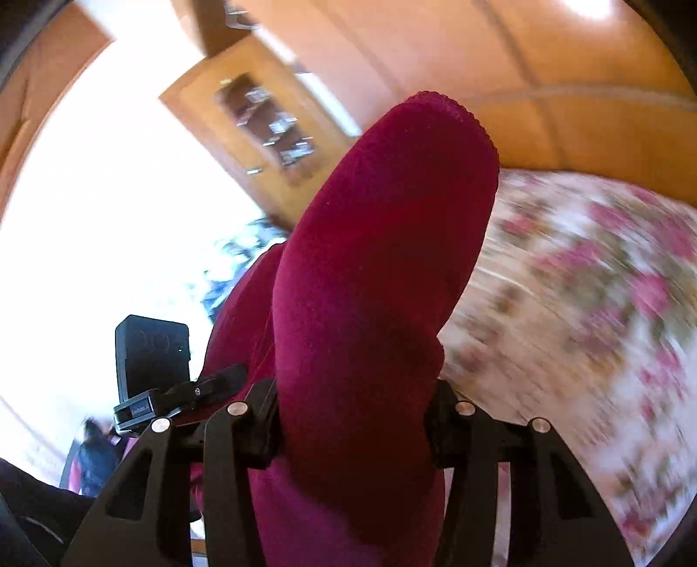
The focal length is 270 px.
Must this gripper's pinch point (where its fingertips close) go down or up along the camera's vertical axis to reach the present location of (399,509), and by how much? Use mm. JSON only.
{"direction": "down", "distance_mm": 38}

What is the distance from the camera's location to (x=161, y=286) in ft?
5.981

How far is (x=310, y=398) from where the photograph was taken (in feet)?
0.255

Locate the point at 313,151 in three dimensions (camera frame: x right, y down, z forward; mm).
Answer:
(-286, -1166, 1998)

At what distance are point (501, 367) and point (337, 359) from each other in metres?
0.227

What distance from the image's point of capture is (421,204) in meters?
0.089

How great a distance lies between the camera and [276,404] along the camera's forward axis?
8.5cm

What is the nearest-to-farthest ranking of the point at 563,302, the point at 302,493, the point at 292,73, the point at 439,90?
the point at 302,493 → the point at 563,302 → the point at 439,90 → the point at 292,73

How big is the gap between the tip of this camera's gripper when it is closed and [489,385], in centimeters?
17.9

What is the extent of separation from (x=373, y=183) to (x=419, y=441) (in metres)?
0.088

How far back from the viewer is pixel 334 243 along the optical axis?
0.086 meters

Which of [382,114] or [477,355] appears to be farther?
[382,114]

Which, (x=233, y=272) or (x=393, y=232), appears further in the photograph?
(x=233, y=272)

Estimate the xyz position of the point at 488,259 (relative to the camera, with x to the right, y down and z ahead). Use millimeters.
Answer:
(192, -44, 327)

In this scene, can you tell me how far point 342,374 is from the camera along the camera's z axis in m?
0.077

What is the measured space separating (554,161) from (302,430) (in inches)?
22.01

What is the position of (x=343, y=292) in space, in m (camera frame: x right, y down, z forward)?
(-0.001, 0.000, 0.081)

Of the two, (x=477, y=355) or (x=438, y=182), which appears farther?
(x=477, y=355)

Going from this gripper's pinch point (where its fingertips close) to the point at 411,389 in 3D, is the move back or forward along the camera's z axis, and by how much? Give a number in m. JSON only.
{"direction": "back", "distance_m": 0.050}

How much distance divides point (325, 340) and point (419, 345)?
1.18 inches

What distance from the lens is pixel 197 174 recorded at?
1735 millimetres

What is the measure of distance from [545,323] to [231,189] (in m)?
2.182

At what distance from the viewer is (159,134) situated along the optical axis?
149.7 cm

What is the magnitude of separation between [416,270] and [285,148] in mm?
2238

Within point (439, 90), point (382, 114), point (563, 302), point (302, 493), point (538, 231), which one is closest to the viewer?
point (302, 493)

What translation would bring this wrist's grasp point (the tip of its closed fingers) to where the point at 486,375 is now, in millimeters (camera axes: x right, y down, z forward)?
(139, 48, 106)

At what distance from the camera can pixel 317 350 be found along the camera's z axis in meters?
0.080
